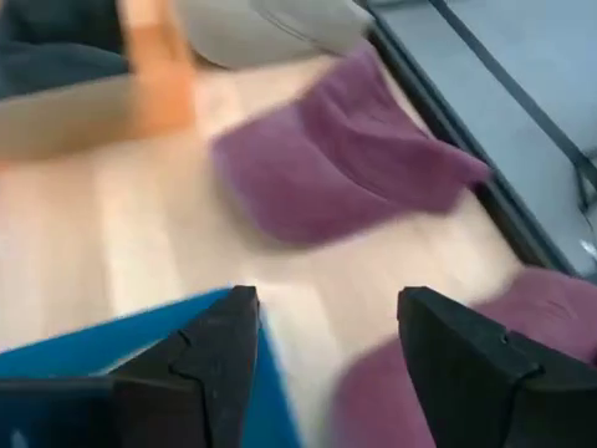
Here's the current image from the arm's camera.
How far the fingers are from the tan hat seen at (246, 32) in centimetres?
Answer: 37.4
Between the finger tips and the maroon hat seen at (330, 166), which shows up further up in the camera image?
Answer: the maroon hat seen at (330, 166)
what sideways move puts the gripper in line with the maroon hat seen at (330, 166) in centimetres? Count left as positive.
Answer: -1.9
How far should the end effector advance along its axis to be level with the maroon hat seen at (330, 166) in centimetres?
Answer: 20.1
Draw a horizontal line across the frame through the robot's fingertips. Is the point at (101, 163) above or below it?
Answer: above
